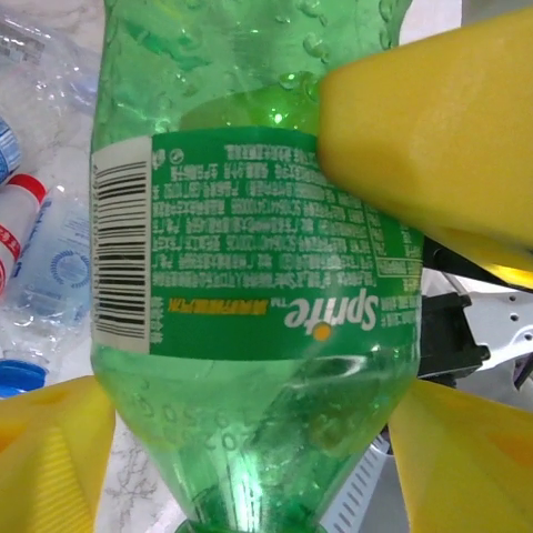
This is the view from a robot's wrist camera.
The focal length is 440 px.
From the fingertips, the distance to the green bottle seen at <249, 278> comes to 4.4 cm.
